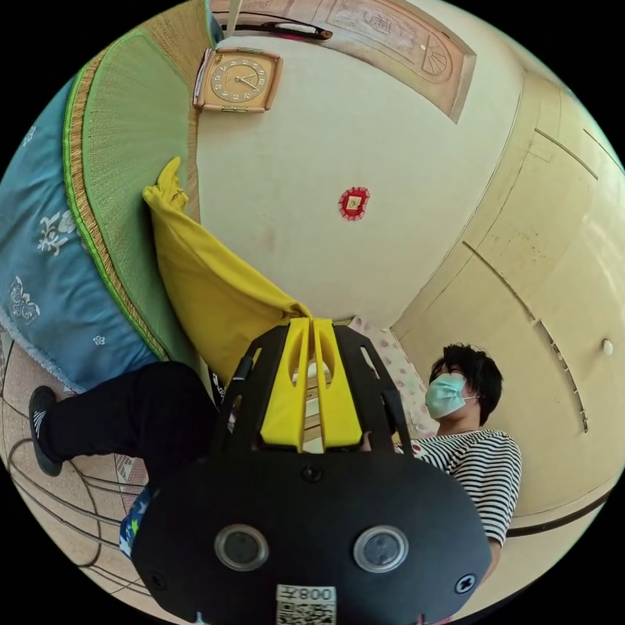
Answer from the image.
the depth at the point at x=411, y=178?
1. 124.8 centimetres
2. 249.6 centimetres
1
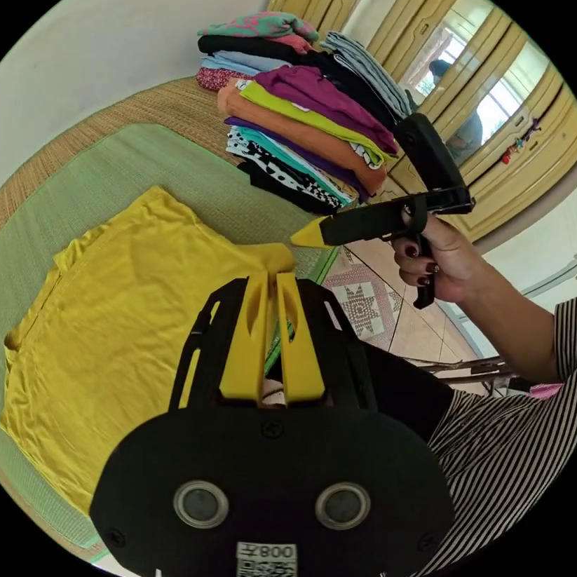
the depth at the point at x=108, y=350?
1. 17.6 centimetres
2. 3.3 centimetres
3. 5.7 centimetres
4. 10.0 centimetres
1
